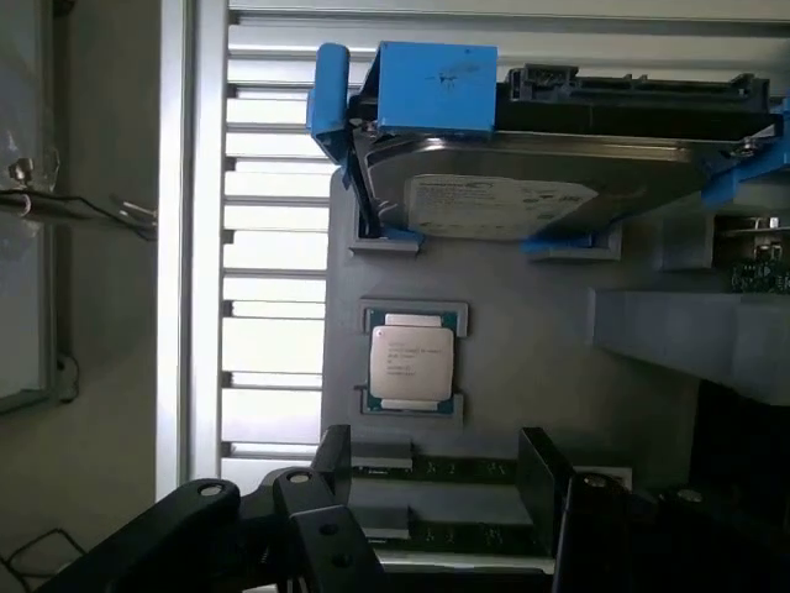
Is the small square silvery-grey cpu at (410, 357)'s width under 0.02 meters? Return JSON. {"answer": false}
